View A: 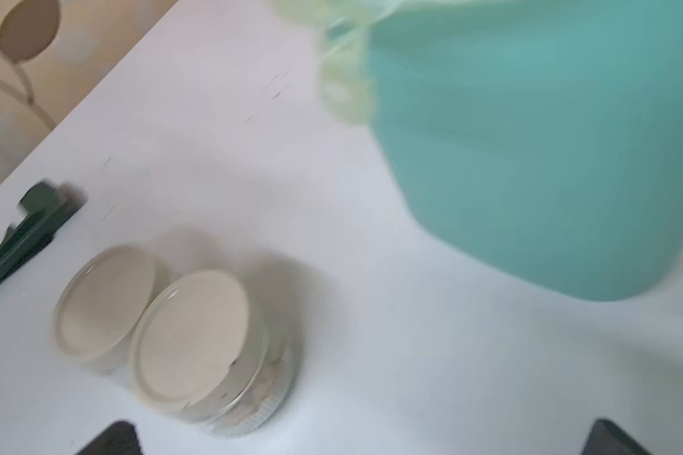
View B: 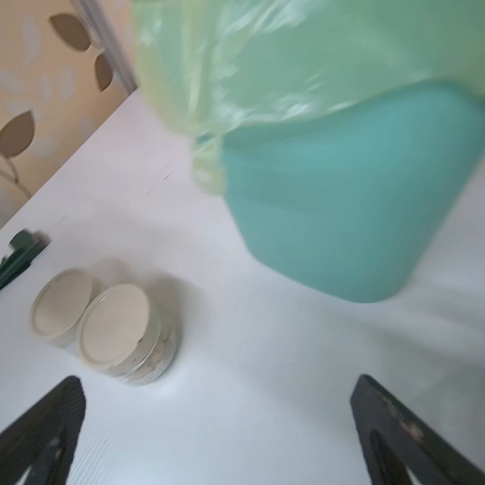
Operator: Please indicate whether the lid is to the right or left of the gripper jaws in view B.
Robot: left
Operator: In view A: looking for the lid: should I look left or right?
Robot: left
